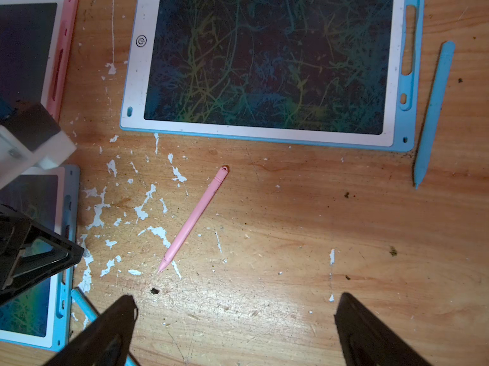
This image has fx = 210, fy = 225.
Which vertical adjustment, up or down in the camera picture, aims the jaws straight at the pink-edged tablet seen at (25, 28)?
up
Measure the sideways offset of the pink stylus seen at (223, 171) from the jaws. I need it in centimetres.
1.6 cm left
How far do I need to slide sideways to line up with the pink-edged tablet seen at (25, 28), in centimetres?
27.5 cm left
Which way must you shift to be aligned with the thin blue stylus seen at (79, 298): left or right?
left
